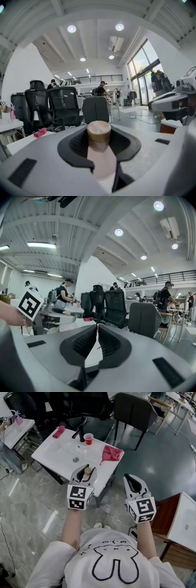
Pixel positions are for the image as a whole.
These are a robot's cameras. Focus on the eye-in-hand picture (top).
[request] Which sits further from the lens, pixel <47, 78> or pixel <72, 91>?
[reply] Pixel <47, 78>.
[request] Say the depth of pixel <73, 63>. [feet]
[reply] ~19.4 feet.
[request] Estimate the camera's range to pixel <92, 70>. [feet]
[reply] ~20.8 feet.
